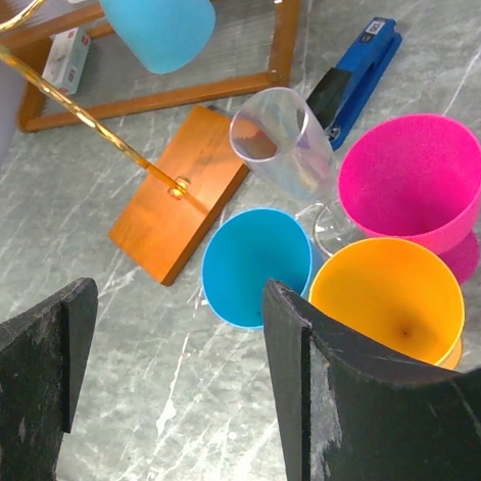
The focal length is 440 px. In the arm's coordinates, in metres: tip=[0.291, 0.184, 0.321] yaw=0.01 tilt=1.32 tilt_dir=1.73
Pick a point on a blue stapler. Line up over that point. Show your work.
Blue stapler: at (336, 100)
Spot straight below the gripper: (366, 372)
Offset right in the picture ≈ 0.019 m, ignoring height (the point only appears left of the landing spot because of the viewpoint)
Offset up in the picture ≈ 0.253 m
Picture right, in the arm's axes = (cos(yaw), sin(yaw)) = (cos(0.01), sin(0.01)) = (1.000, 0.010)
Picture up, in the arm's axes = (-sin(yaw), cos(yaw)) = (-0.010, 1.000)
Move = offset right × picture right + offset up × picture up = 0.019 × (1.000, 0.010) + 0.253 × (-0.010, 1.000) = (0.016, 0.253) m
New position = tip + move = (0.291, 0.184) + (0.016, 0.253) = (0.307, 0.437) m
Distance to move = √(0.016² + 0.253²) = 0.254 m
Lined up already (within 0.02 m)? 0.254 ≥ 0.02, so no
